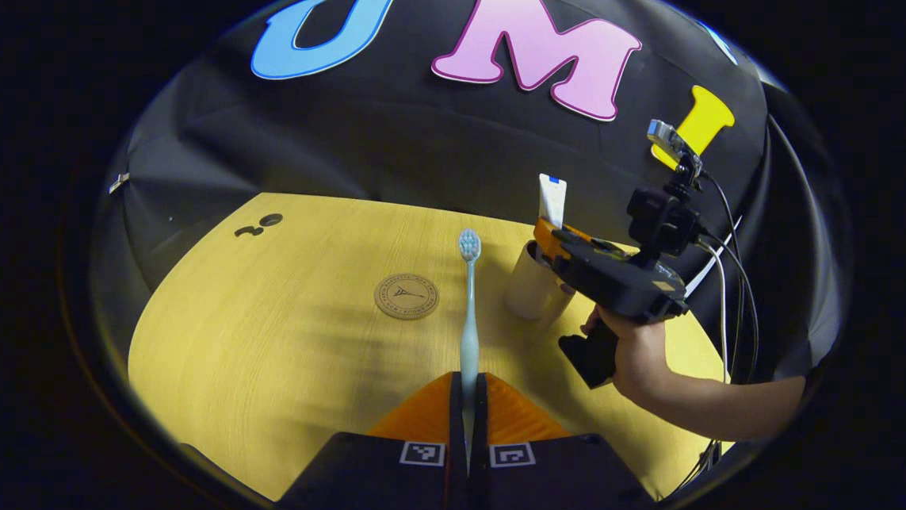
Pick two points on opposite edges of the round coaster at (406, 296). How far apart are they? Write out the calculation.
Actual size ≈ 9.0 cm
Edge pixels: (374, 296), (438, 296)
Size in pixels = 438 - 374 = 64 px
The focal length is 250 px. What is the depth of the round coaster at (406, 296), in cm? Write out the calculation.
Distance from the camera = focal length × actual size / size in pixels = 250 × 9.0 / 64 = 35.2 cm
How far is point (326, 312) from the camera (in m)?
0.279
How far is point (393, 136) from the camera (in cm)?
40.2
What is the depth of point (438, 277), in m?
0.387
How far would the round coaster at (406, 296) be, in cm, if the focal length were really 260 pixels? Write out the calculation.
Distance from the camera = focal length × actual size / size in pixels = 260 × 9.0 / 64 = 36.6 cm
